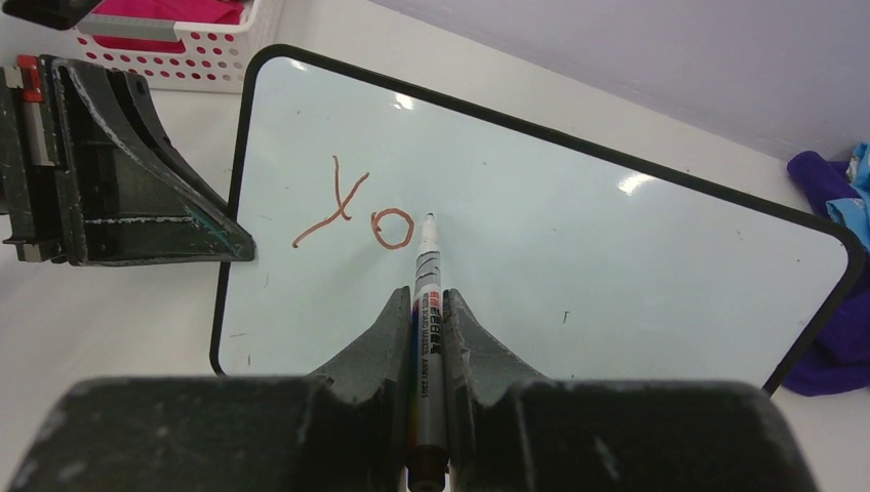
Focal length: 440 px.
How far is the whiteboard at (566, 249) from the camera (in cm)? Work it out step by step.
Actual size ≈ 28.9 cm
Opposite edges: (231, 207), (849, 285)
Apparent size = √((849 − 231)² + (285 − 207)²) = 623 px
Distance = focal length × actual size / apparent size = 440 × 28.9 / 623 = 20.4 cm
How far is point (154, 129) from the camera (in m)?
0.24
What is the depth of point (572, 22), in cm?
50.5
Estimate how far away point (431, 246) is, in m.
0.18
